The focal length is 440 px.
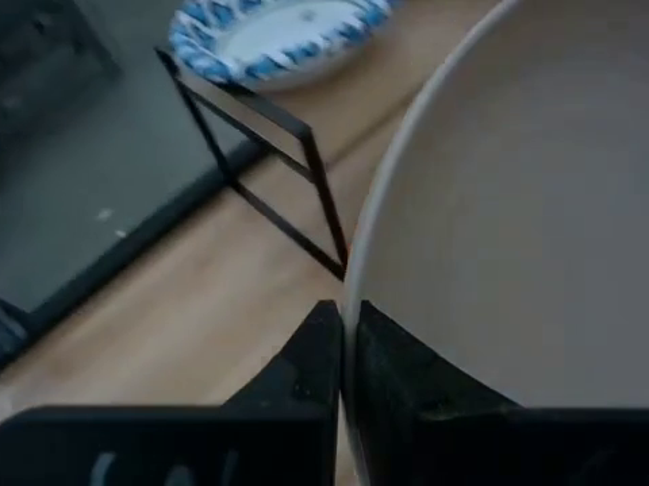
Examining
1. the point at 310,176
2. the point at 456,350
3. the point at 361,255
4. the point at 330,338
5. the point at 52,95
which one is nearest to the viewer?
the point at 330,338

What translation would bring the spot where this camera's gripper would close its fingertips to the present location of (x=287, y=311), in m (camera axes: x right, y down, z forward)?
(-0.040, 0.042, 0.286)

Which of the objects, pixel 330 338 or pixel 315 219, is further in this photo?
pixel 315 219

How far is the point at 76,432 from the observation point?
0.110 ft

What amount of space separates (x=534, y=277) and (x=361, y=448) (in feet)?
0.264

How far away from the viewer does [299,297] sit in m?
0.400

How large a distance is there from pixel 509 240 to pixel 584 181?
0.030 meters

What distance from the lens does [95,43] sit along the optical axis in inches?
98.15

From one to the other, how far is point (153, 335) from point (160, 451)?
16.27 inches

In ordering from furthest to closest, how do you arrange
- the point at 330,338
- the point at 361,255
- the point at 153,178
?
the point at 153,178 > the point at 361,255 > the point at 330,338

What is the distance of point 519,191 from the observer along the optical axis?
5.20 inches

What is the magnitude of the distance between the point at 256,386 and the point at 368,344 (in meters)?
0.025

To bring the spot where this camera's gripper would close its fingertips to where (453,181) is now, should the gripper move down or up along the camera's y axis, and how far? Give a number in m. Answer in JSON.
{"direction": "up", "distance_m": 0.037}

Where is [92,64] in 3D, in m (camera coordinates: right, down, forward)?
(-1.373, -1.060, 2.528)

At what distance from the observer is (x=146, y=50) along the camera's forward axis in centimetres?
248.3

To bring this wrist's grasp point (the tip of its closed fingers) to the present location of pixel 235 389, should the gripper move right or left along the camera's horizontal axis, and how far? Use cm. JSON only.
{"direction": "left", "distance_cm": 8.0}

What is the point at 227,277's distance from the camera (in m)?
0.431

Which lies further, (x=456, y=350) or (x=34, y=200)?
(x=34, y=200)

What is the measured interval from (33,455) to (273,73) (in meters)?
0.280

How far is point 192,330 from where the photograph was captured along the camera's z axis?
40.6 cm

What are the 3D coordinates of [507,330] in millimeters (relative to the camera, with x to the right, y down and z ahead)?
(56, 27, 137)

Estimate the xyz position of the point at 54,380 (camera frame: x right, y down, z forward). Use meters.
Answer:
(-0.259, 0.132, 0.405)

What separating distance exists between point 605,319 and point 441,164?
78 mm

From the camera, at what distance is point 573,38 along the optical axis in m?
0.126

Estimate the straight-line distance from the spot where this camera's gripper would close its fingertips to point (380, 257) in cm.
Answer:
1.9

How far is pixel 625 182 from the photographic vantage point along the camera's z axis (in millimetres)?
139
